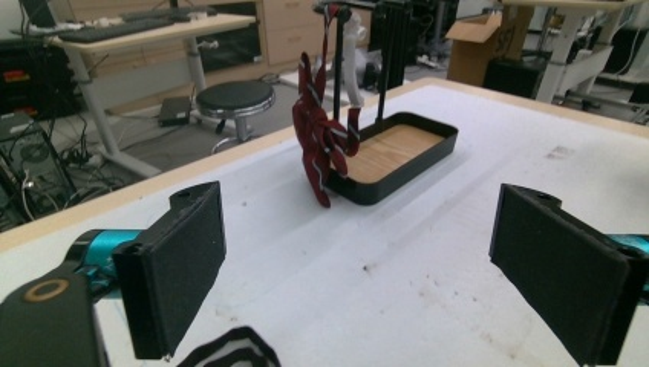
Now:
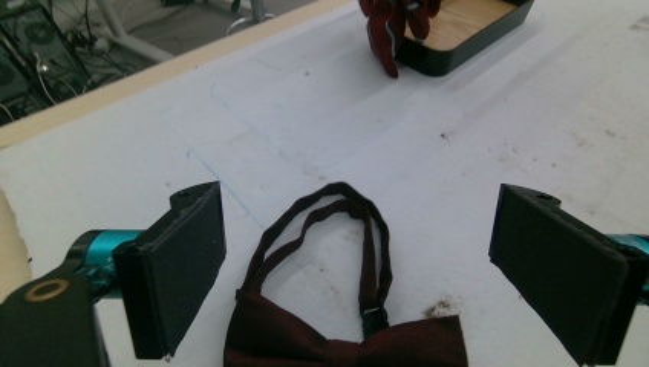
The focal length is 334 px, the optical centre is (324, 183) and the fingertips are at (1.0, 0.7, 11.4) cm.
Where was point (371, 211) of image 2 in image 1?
[273, 362]
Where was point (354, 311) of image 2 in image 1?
out of view
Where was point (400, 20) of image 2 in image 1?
[324, 158]
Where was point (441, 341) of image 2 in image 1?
out of view
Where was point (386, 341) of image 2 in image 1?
out of view
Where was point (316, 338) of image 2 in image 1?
out of view
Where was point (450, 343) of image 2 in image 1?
out of view
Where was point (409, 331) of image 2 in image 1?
out of view
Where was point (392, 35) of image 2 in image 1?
[319, 171]
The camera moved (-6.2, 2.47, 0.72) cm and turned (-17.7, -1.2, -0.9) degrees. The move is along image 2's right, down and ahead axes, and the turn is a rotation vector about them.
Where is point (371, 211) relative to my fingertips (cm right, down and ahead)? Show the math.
Match in image 1: (273, 362)
Lens distortion: small
Corrected for the turn = (273, 362) rotated by (17.7, 1.2, 0.9) degrees = (283, 244)
Shift in x = 283 - 371 = -88 px
Pixels from centre = 283 - 324 = -41 px
Depth = (focal length × move right - pixels from centre × move ahead) / shift = (334 × (-6.2) - (-41) × 0.72) / (-88) = (-2070.8 - (-29.52)) / (-88) = -2041.28 / (-88) = 23.2 cm
Right of the camera = (x - centre x) × depth / focal length = (371 - 324) × 23.2 / 334 = 3.3 cm
Down from the camera = (y - centre y) × depth / focal length = (211 - 183) × 23.2 / 334 = 1.9 cm
From the fingertips = (right, down, depth) - fingertips = (3.3, 1.9, 23.2) - (1.0, 0.7, 11.4) = (2.3, 1.2, 11.8) cm
Would closing now pinch that exact spot? no
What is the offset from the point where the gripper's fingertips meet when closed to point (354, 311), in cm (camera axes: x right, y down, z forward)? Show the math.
Match in image 1: out of view, so can't triangulate
Estimated depth ≈ 19.8 cm
Right of the camera = (x - centre x) × depth / focal length = (354 - 324) × 19.8 / 334 = 1.8 cm
Down from the camera = (y - centre y) × depth / focal length = (311 - 183) × 19.8 / 334 = 7.6 cm
From the fingertips = (right, down, depth) - fingertips = (1.8, 7.6, 19.8) - (1.0, 0.7, 11.4) = (0.8, 6.9, 8.4) cm
Would closing now pinch that exact spot? no
